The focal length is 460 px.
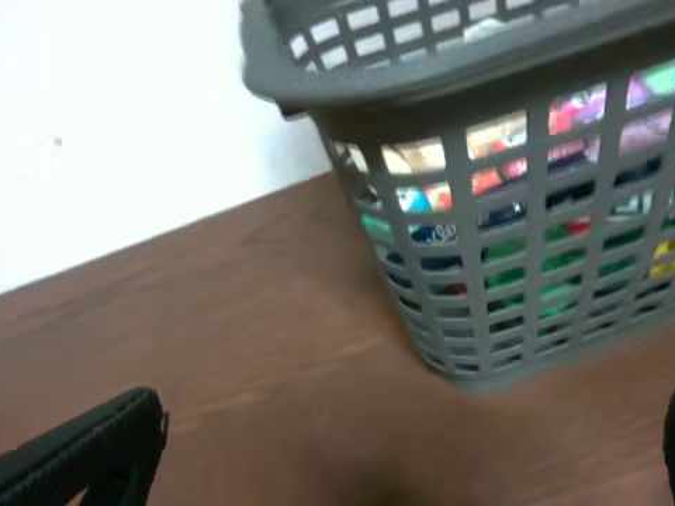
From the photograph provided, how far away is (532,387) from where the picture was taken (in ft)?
1.114

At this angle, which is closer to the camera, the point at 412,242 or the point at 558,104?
the point at 558,104

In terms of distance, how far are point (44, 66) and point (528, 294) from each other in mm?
576

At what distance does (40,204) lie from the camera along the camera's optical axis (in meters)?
0.627

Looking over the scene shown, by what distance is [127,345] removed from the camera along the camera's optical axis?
51.9 centimetres

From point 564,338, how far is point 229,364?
303mm

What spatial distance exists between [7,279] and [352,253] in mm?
499

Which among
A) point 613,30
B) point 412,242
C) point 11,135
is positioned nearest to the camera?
point 613,30

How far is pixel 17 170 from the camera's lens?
598 millimetres

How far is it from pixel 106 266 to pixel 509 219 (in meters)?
0.597

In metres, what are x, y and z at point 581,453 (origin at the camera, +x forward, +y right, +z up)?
(0.293, 0.165, -0.136)

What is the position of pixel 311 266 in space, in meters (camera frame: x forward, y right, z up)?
(0.531, -0.029, -0.015)

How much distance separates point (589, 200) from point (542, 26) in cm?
10.0

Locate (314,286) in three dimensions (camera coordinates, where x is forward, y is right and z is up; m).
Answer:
(0.504, -0.024, -0.036)

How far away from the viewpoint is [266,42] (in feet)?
0.743

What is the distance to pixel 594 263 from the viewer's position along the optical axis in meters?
0.249

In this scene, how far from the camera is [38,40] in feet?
1.742

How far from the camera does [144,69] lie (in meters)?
0.567

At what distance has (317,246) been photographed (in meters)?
0.557

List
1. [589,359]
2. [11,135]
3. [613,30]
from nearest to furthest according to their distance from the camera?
[613,30] < [589,359] < [11,135]

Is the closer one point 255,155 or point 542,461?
point 542,461

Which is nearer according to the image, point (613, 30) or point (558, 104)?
point (613, 30)

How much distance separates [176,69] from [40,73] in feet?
0.476
